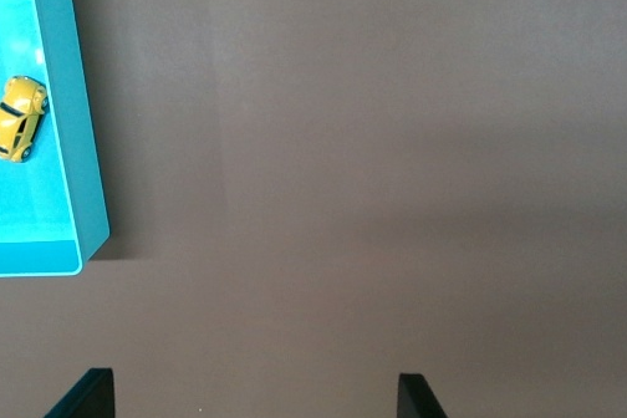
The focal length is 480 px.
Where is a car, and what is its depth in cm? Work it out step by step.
Pixel: (16, 116)
Edge pixels: (1, 158), (31, 78)
Apparent size = √((31 − 1)² + (158 − 78)²) = 85 px
Actual size ≈ 10.4 cm
Distance from the camera = focal length × actual size ÷ apparent size = 480 × 10.4 ÷ 85 = 58.7 cm
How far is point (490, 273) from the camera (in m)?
0.615
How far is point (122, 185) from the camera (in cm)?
61.3
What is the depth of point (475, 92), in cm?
55.7
